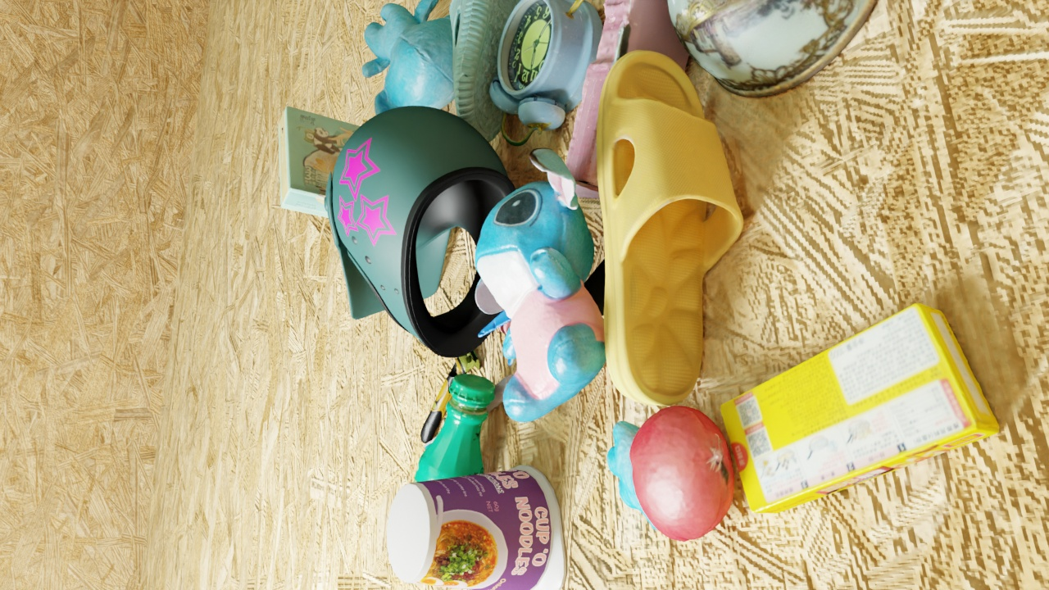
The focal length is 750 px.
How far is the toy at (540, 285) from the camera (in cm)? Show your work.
Edge pixels: (533, 150), (562, 404)
True size parallel to the image plane ≈ 20.4 cm
Size in pixels = √((562 − 533)² + (404 − 150)²) = 256 px
Distance from the camera = focal length × true size ÷ size in pixels = 750 × 20.4 ÷ 256 = 59.8 cm
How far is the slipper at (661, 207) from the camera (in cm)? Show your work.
Edge pixels: (658, 53), (674, 405)
True size parallel to the image plane ≈ 25.5 cm
Size in pixels = √((674 − 658)² + (405 − 53)²) = 352 px
Distance from the camera = focal length × true size ÷ size in pixels = 750 × 25.5 ÷ 352 = 54.3 cm
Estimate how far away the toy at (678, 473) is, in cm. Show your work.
Edge pixels: (676, 405), (676, 540)
True size parallel to the image plane ≈ 9.7 cm
Size in pixels = 540 − 405 = 135 px
Distance from the camera = focal length × true size ÷ size in pixels = 750 × 9.7 ÷ 135 = 53.9 cm
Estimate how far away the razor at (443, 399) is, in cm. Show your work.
Edge pixels: (475, 352), (420, 438)
True size parallel to the image plane ≈ 11.6 cm
Size in pixels = √((475 − 420)² + (438 − 352)²) = 102 px
Distance from the camera = focal length × true size ÷ size in pixels = 750 × 11.6 ÷ 102 = 85.3 cm
